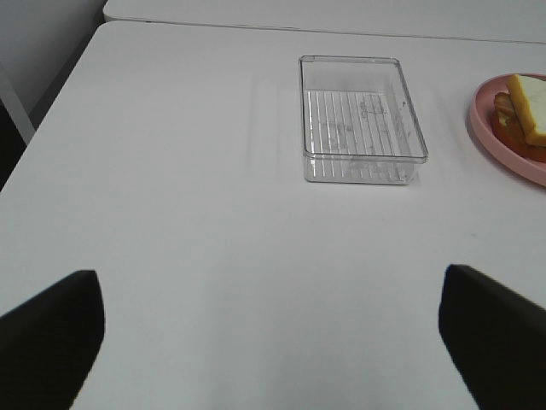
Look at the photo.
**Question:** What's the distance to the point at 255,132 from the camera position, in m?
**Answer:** 0.528 metres.

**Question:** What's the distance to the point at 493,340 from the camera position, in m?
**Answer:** 0.097 metres.

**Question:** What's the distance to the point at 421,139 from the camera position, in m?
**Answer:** 0.461 metres.

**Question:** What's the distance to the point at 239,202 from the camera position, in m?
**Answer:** 0.452 metres.

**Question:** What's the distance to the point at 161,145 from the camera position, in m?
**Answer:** 0.505 metres.

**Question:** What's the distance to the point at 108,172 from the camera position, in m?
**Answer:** 0.473 metres.

